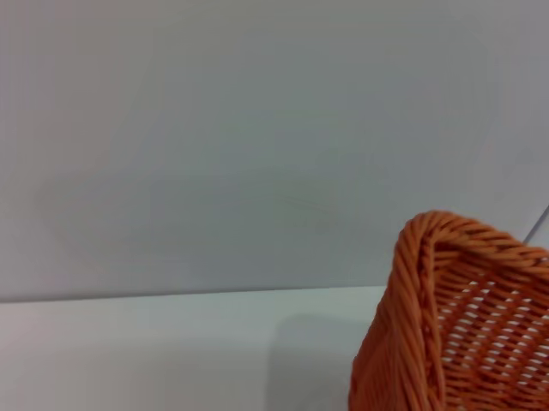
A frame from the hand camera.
Pixel 212,185 has a depth from the camera of 0.317 m.
Pixel 50,382 has a depth from the camera of 0.299 m.
Pixel 66,277 has a depth from the camera of 0.337 m.
Pixel 69,174 has a depth from the camera of 0.289 m.
Pixel 80,71 has a depth from the camera of 0.253 m.
Pixel 345,39 has a depth from the camera of 0.276 m.
